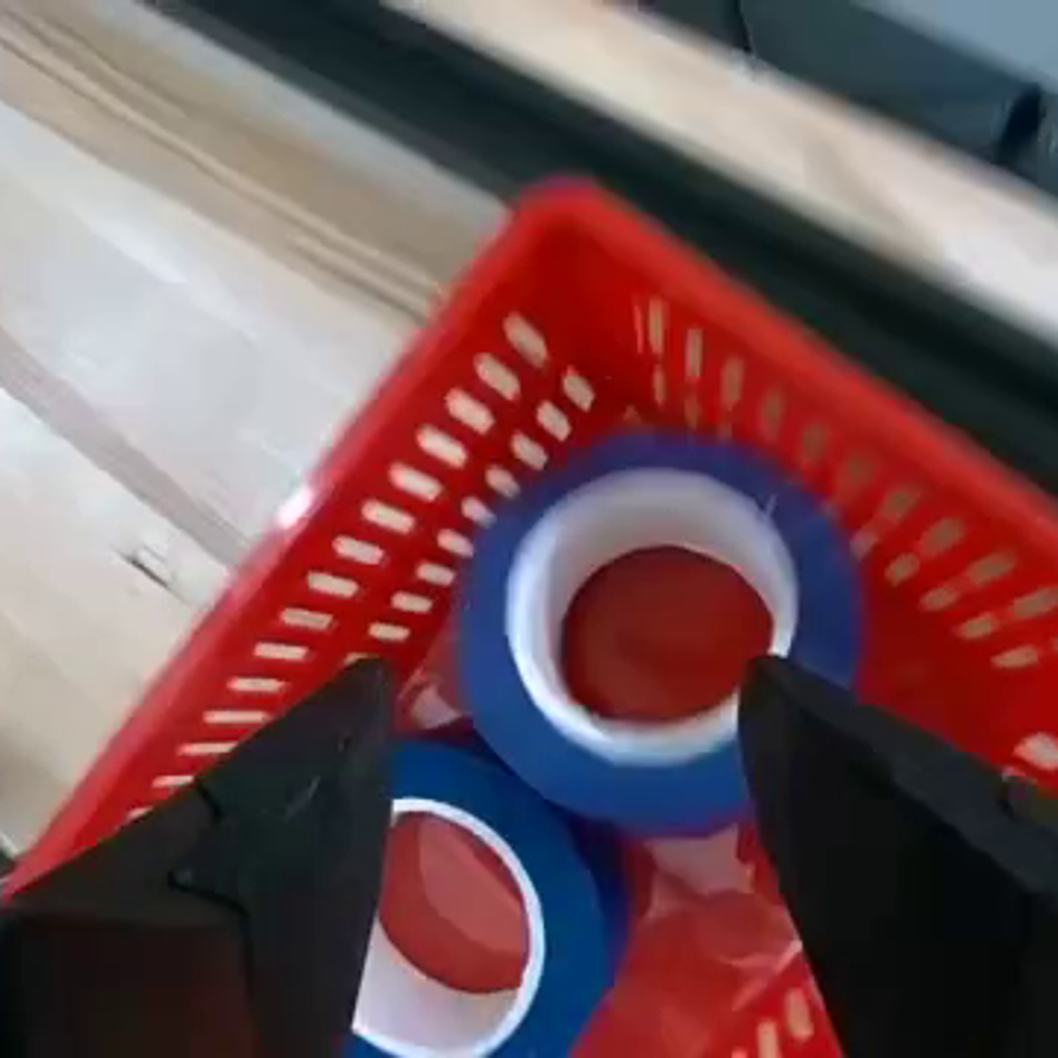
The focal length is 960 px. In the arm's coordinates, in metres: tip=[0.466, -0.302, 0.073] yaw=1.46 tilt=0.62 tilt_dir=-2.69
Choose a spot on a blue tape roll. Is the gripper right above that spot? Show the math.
Blue tape roll: at (645, 777)
Going straight down, the gripper lands at: (673, 688)
Offset right in the image ≈ 0.000 m
Offset up in the image ≈ -0.013 m
Image right, in the arm's axes = (cos(yaw), sin(yaw)) = (cos(1.46), sin(1.46)) = (0.111, 0.994)
Image up, in the arm's axes = (-sin(yaw), cos(yaw)) = (-0.994, 0.111)
Move = offset right × image right + offset up × image up = 0.000 × (0.111, 0.994) + (-0.013) × (-0.994, 0.111) = (0.013, -0.001) m
Target = tip + move = (0.466, -0.302) + (0.013, -0.001) = (0.479, -0.303) m
Distance to move = √(0.013² + (-0.001)²) = 0.013 m
Lined up (within 0.02 m)? 0.013 < 0.02, so yes
